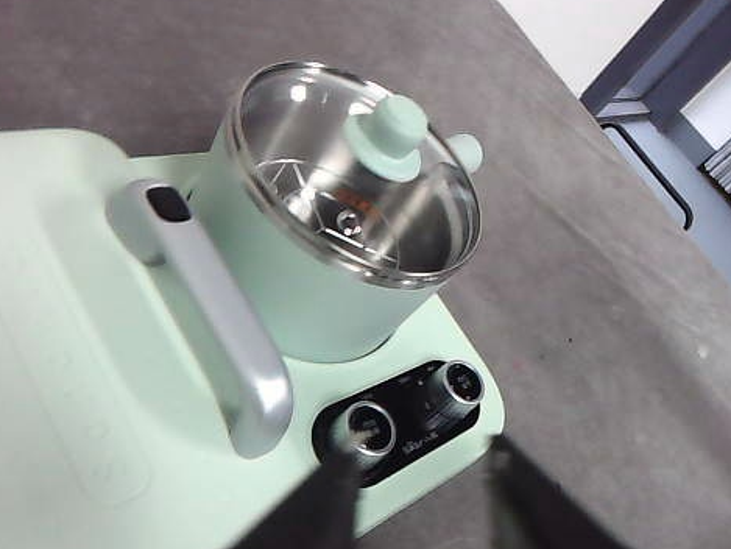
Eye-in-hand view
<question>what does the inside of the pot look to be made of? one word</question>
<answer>metal</answer>
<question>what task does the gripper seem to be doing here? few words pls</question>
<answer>operating a countertop cooking appliance</answer>
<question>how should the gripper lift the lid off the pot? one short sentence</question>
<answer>Grasp the round green knob on top and lift straight up gently.</answer>
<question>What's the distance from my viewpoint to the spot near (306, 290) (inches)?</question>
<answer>15</answer>
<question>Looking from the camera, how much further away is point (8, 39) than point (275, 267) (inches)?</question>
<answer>6</answer>
